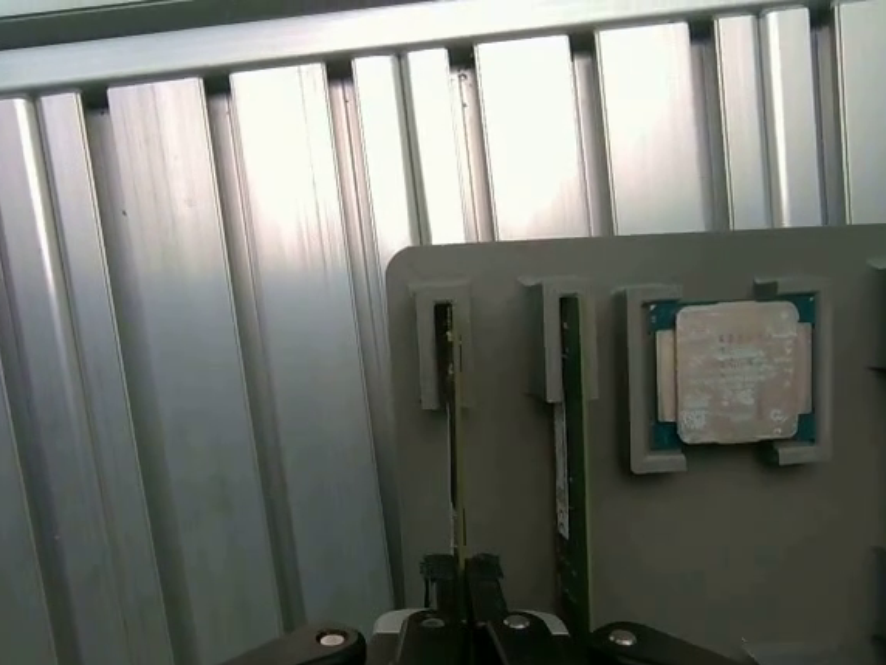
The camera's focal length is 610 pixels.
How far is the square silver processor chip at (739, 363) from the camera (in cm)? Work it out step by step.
Actual span ≈ 4.2 cm
Edge pixels: (738, 303), (742, 441)
Span in pixels = √((742 − 738)² + (441 − 303)²) = 138 px
Depth = focal length × actual span / span in pixels = 610 × 4.2 / 138 = 18.6 cm
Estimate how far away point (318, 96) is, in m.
0.198
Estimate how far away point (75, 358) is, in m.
0.203
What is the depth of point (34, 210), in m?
0.199
